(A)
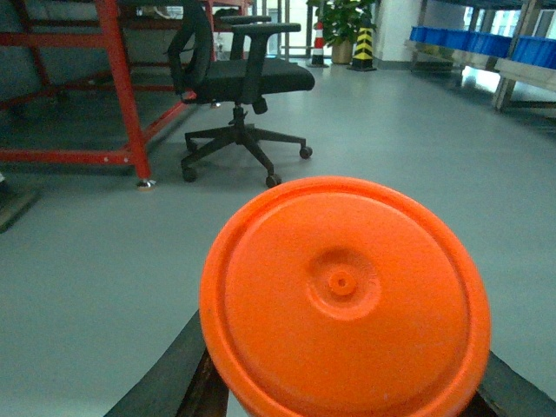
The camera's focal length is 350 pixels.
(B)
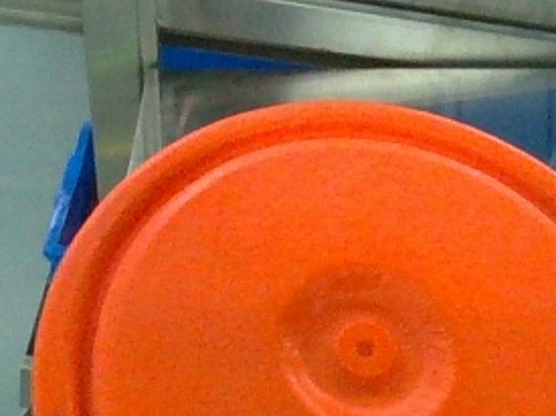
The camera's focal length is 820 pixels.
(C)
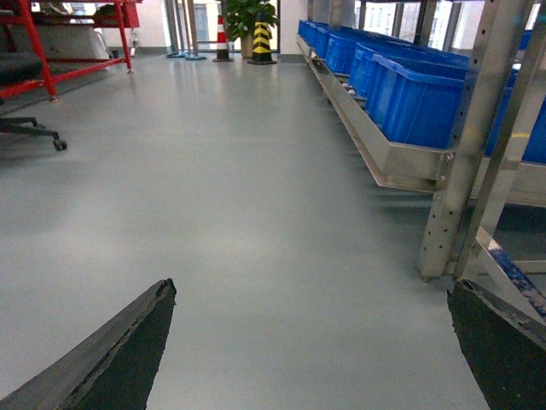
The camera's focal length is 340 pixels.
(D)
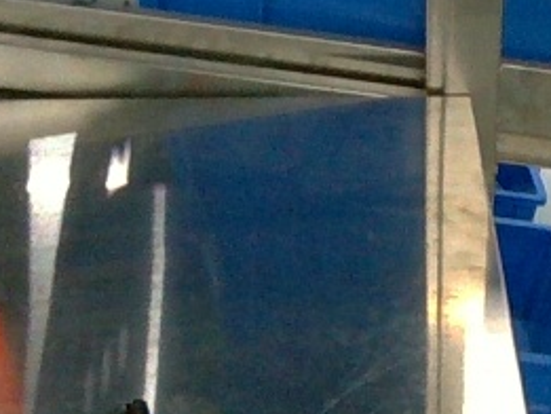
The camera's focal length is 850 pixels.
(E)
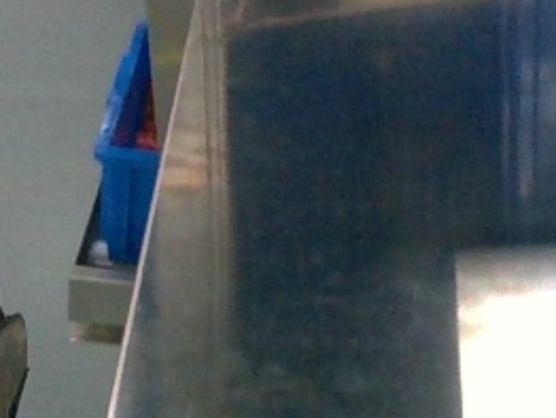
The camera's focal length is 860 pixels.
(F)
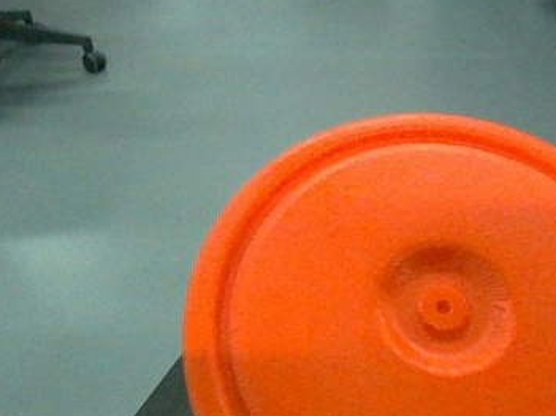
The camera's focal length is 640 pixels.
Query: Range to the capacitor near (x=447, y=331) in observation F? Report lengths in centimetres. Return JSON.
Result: {"answer_cm": 6}
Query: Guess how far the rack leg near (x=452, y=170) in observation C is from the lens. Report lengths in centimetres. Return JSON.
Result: {"answer_cm": 74}
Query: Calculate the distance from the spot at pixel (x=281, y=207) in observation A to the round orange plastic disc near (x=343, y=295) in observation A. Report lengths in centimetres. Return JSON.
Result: {"answer_cm": 2}
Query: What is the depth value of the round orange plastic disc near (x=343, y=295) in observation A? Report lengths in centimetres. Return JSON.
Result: {"answer_cm": 6}
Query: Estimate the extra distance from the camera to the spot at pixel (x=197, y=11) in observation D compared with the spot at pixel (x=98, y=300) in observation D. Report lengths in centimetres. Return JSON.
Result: {"answer_cm": 34}
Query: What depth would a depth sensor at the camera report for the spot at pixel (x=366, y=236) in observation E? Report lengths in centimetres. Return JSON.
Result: {"answer_cm": 40}
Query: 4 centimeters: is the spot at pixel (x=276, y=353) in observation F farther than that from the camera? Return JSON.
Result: {"answer": true}
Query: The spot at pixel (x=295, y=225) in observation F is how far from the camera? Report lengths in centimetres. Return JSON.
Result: {"answer_cm": 7}
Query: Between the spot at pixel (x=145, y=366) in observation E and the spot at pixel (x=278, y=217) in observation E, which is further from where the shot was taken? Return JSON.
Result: {"answer": "spot at pixel (x=278, y=217) in observation E"}
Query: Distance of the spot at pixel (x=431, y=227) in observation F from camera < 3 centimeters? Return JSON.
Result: {"answer": false}
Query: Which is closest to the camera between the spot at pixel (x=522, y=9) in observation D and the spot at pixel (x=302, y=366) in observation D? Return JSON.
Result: {"answer": "spot at pixel (x=302, y=366) in observation D"}
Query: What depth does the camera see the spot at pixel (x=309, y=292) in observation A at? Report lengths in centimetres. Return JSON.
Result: {"answer_cm": 6}
